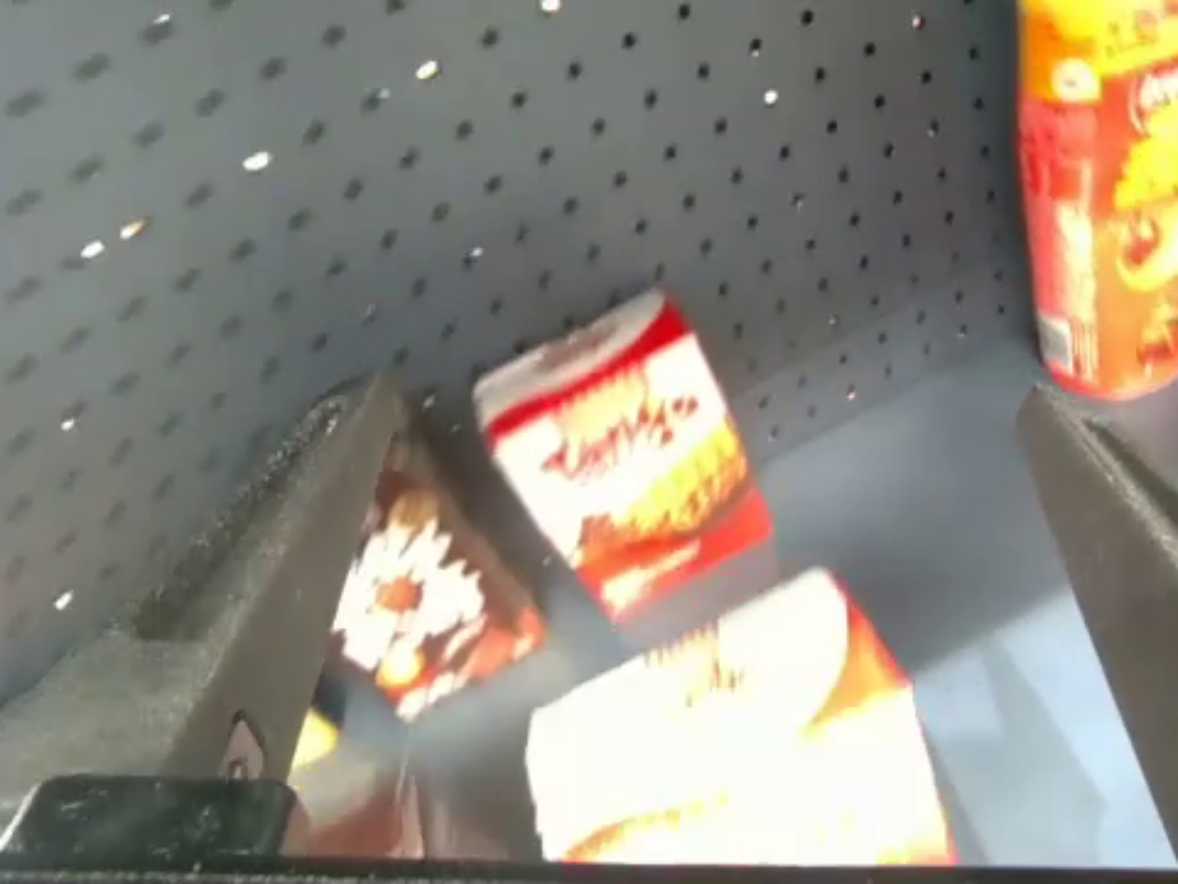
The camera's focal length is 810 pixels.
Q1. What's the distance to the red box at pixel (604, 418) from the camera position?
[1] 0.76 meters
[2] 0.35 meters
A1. [2] 0.35 meters

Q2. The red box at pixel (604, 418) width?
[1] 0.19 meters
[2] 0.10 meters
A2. [2] 0.10 meters

